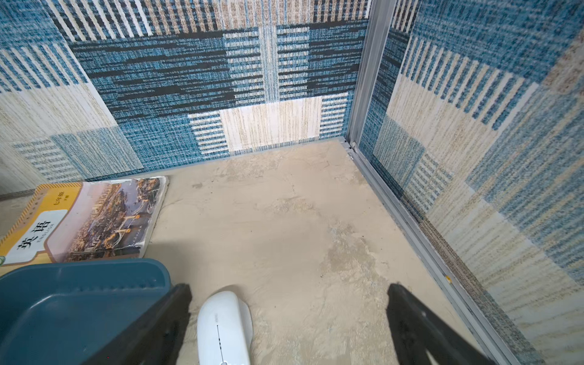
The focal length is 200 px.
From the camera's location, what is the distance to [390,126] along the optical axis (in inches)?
18.56

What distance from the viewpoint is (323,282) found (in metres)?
0.325

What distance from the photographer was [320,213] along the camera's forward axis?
1.353 feet

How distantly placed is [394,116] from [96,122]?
636 mm

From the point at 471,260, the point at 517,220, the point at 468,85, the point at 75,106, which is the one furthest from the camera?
the point at 75,106

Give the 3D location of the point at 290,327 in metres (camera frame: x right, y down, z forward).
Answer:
(0.003, 0.192, 0.287)

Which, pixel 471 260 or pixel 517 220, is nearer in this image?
pixel 517 220

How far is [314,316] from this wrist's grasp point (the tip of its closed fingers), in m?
0.242

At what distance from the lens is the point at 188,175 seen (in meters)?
0.486

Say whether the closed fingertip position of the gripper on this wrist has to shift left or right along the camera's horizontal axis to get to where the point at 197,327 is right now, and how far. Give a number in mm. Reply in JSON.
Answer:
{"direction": "left", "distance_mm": 122}

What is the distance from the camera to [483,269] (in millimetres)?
324

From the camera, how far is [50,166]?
455 millimetres

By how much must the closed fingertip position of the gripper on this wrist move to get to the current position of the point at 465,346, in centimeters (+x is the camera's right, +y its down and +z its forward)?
(5.2, -0.5, -3.4)

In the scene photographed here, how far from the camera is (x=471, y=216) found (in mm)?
328

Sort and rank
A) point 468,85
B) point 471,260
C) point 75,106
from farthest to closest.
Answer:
point 75,106 → point 471,260 → point 468,85

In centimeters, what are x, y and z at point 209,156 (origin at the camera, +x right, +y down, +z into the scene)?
(-21.2, -6.0, 54.9)

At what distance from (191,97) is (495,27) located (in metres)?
0.507

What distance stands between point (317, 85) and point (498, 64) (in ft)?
1.064

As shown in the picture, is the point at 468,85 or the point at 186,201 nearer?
the point at 468,85

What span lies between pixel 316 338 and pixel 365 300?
0.291 feet

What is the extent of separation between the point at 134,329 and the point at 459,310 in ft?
1.323

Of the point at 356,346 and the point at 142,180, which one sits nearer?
the point at 356,346

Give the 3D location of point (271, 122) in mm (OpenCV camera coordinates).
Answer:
(-45, -141, 534)

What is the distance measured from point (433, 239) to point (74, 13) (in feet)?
2.381

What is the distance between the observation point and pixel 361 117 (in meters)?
0.552

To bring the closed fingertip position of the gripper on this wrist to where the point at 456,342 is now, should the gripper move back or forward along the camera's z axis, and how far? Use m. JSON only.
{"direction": "back", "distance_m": 0.033}

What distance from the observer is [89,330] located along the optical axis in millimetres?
286
